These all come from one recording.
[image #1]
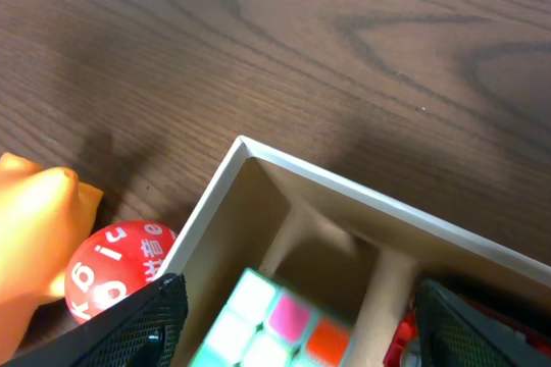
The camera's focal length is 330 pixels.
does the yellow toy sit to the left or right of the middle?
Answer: left
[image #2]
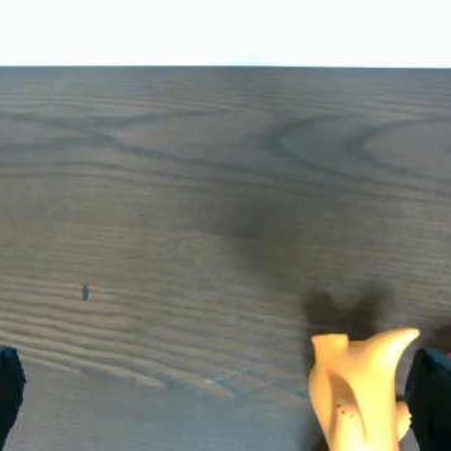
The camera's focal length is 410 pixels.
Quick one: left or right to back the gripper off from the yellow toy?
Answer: left
